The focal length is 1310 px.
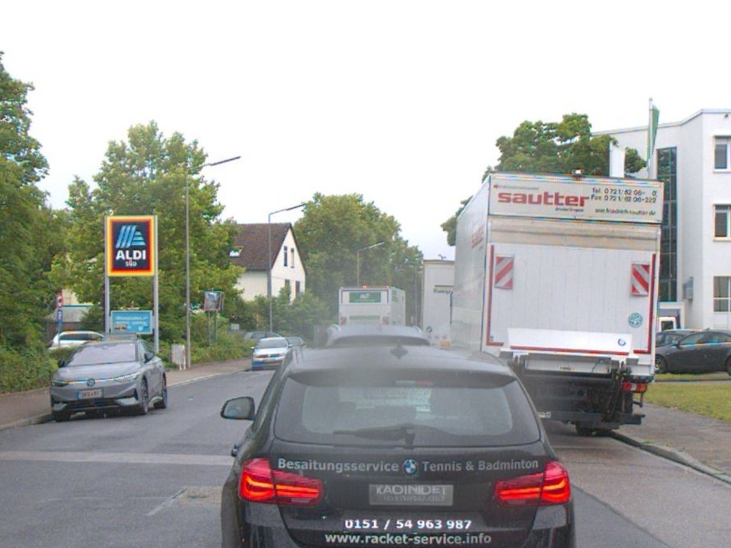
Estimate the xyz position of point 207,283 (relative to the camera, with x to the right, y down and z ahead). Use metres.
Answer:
(-8.05, 0.47, 66.77)

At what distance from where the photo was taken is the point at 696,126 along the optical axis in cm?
7246

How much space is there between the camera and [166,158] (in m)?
68.0

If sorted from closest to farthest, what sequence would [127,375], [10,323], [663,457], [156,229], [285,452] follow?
[285,452] → [663,457] → [127,375] → [10,323] → [156,229]

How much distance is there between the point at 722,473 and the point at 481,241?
215 inches

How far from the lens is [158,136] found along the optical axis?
6765 cm

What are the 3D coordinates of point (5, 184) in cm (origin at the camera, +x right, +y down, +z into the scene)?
(-884, -208, 3229)

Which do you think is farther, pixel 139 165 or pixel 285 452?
pixel 139 165

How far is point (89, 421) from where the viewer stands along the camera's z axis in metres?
25.0

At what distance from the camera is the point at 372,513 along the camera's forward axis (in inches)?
229

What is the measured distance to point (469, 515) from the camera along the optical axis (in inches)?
231

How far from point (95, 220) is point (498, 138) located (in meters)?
23.8

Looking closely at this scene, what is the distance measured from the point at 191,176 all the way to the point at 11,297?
3251 cm

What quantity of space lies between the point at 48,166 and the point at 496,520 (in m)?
35.1

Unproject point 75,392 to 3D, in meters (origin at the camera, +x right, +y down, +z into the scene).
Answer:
(-5.70, 2.23, 25.69)

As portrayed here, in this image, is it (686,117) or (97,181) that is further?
(686,117)

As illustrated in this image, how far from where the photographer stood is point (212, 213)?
6738 centimetres

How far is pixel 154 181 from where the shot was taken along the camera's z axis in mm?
66389

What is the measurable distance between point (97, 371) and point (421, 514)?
20991mm

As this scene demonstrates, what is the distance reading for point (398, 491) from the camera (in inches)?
227

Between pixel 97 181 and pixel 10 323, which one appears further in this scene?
pixel 97 181

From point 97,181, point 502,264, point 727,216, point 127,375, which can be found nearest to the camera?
point 502,264

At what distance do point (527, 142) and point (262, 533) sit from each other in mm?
73044
